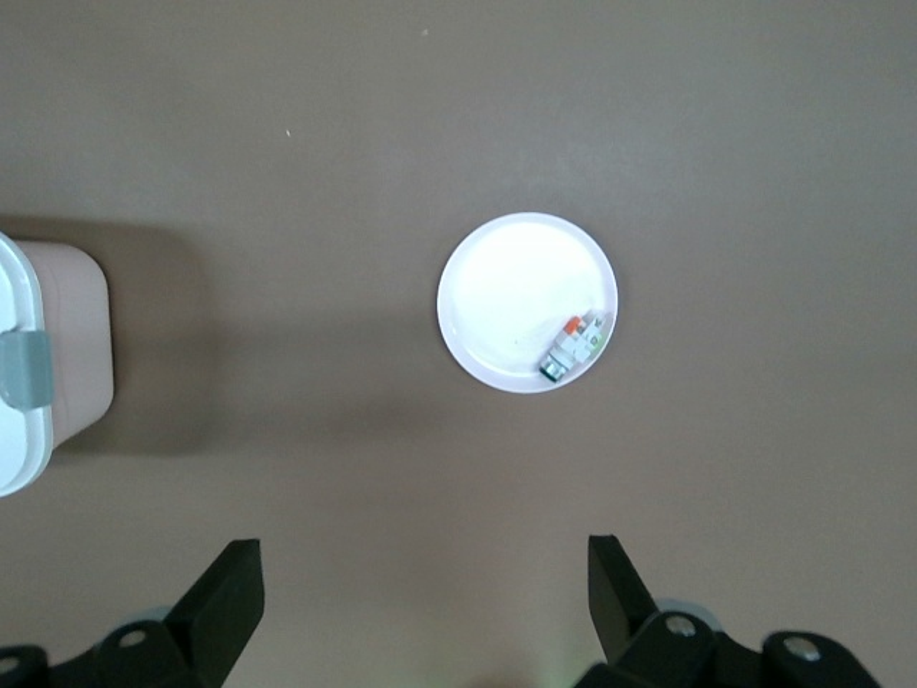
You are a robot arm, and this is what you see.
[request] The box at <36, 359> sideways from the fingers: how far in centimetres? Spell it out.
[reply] thirty-four centimetres to the left
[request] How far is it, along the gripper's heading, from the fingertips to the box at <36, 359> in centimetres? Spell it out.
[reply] twenty-nine centimetres
